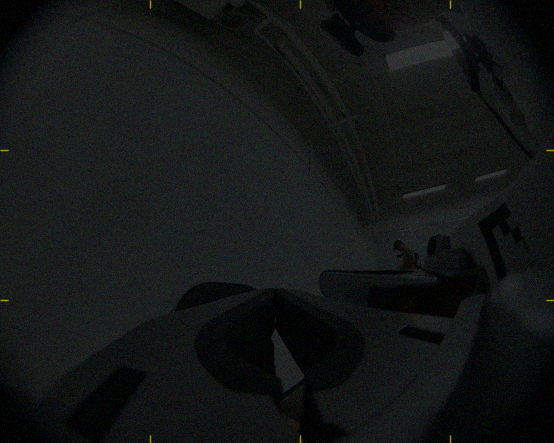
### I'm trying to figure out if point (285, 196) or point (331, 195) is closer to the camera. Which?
Point (285, 196).

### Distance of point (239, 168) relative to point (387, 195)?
423 centimetres.

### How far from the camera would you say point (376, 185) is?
327 centimetres.

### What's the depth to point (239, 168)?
68 centimetres.

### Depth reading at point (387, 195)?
329 centimetres.

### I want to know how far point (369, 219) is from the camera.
357 centimetres.

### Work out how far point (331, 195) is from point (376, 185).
257 centimetres.

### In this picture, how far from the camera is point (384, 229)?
324 centimetres.

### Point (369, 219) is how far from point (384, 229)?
52 centimetres.

